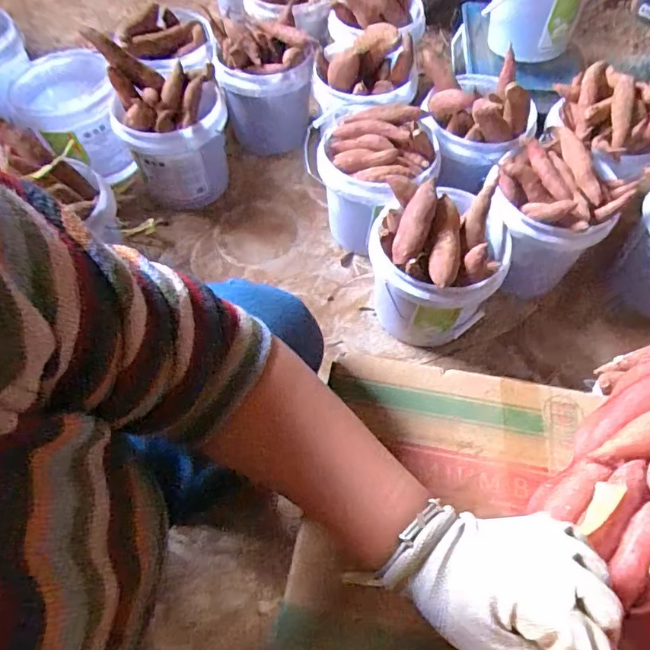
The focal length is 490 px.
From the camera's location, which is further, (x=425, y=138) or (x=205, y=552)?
(x=425, y=138)

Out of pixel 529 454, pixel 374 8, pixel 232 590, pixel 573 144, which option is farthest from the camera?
pixel 374 8

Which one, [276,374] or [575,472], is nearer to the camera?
[276,374]

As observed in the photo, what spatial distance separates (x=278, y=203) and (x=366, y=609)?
0.843 metres

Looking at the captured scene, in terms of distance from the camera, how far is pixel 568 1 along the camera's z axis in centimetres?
97.1

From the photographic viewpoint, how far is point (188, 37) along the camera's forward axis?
3.515 ft

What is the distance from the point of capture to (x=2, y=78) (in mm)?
1093

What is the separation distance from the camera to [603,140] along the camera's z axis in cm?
84.8

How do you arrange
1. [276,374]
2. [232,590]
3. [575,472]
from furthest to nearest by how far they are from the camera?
[232,590], [575,472], [276,374]

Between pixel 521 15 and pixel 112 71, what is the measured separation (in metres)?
0.834

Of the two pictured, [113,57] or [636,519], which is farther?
[113,57]

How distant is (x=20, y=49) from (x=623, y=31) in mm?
1598

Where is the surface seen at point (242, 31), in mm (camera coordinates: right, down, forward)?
(-162, -576, 962)

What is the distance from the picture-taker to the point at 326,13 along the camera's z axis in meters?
1.077

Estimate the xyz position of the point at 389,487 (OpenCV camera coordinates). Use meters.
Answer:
(0.041, 0.103, 0.312)

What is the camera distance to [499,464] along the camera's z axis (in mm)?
446

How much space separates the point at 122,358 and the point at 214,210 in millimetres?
849

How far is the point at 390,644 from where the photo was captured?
1.229 ft

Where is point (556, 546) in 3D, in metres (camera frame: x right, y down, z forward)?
(0.133, 0.128, 0.283)

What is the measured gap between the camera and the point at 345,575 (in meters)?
0.399

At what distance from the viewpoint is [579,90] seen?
0.890 m

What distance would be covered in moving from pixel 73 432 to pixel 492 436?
0.362 metres

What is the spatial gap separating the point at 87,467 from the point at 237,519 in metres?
0.527
